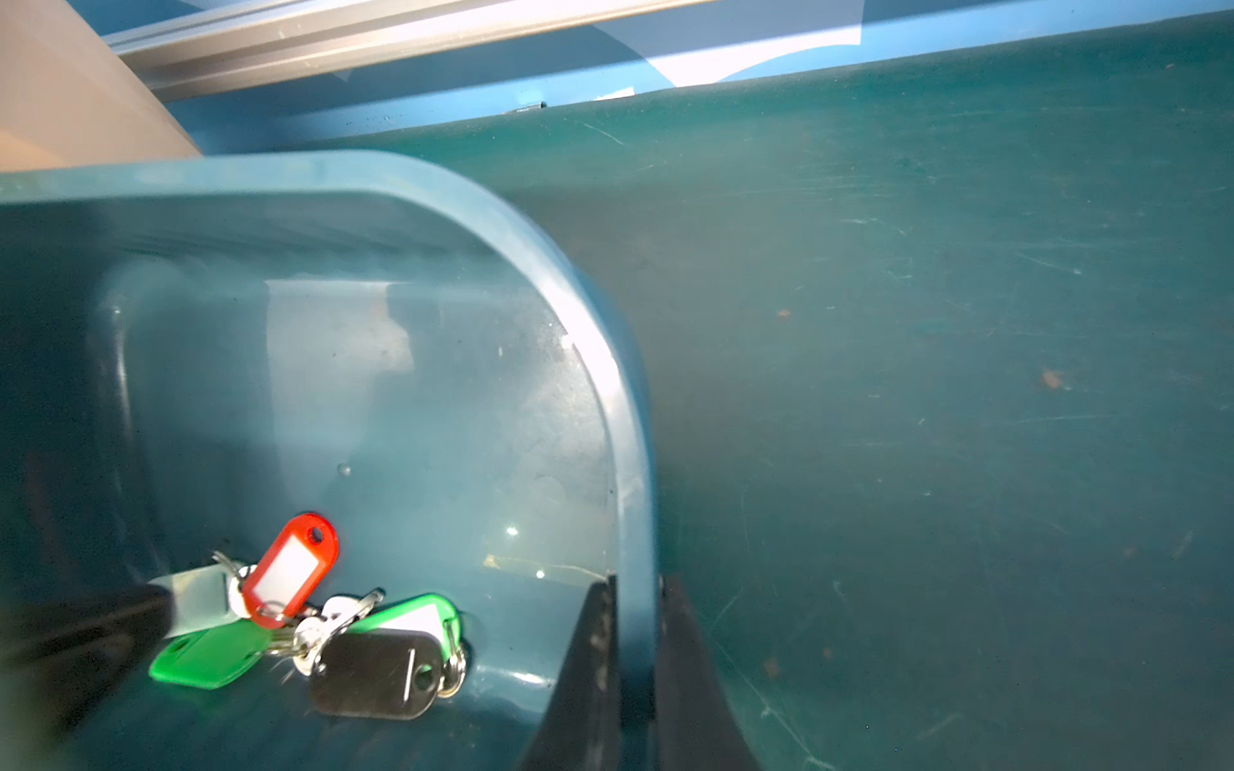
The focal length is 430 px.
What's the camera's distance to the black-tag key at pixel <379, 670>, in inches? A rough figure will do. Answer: About 6 inches.
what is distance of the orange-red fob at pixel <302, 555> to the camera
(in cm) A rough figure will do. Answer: About 15 centimeters.
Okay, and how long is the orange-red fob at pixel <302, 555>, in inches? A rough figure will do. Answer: Roughly 2 inches.
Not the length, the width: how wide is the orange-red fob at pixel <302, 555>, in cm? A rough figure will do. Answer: I'd estimate 2 centimeters.
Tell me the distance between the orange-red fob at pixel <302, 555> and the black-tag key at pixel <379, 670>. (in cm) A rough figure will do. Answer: Looks like 5 centimeters.
